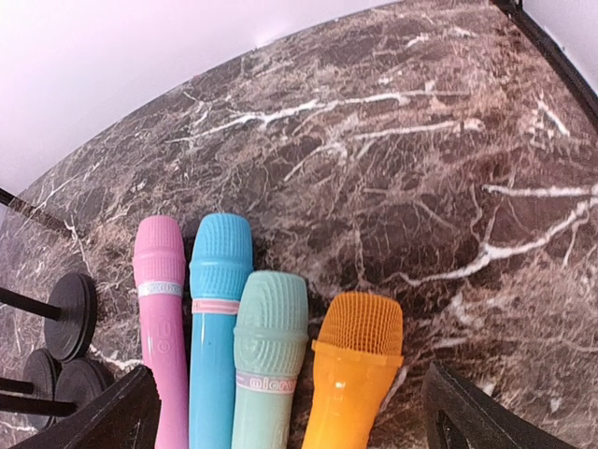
> Depth-wise, which is further back, pixel (546, 281) or pixel (65, 128)?
A) pixel (546, 281)
B) pixel (65, 128)
B
> closer one? pixel (66, 74) / pixel (466, 370)
A) pixel (66, 74)
B) pixel (466, 370)
B
> Could you tell me how far apart pixel (66, 74) and pixel (253, 408) really are?
A) 54.1 centimetres
B) 25.0 centimetres
A
> how far is it pixel (384, 65) to pixel (264, 282)
A) 34.1 centimetres
B) 15.7 centimetres
C) 23.1 centimetres
C
